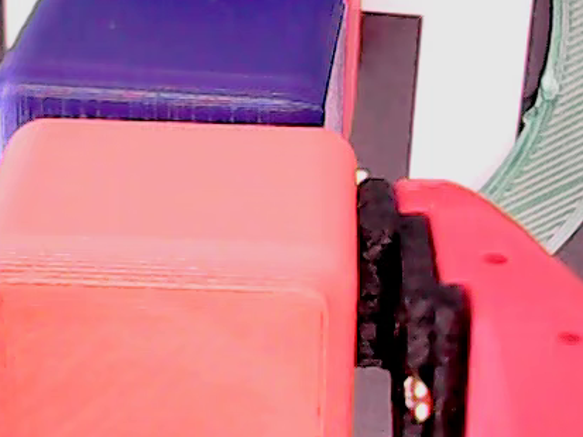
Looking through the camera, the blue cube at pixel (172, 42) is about 13.9 centimeters away.
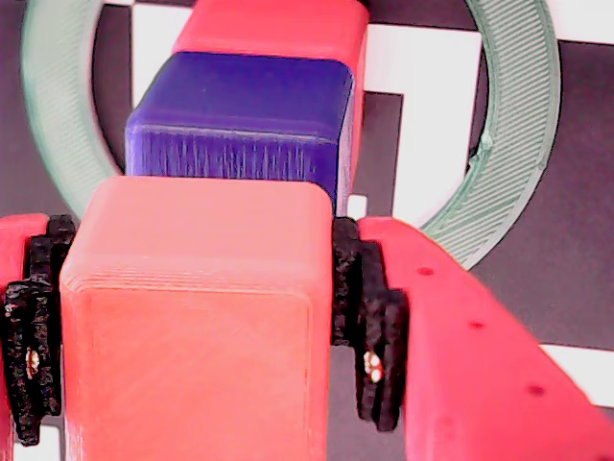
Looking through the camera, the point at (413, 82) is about 19.8 centimeters away.
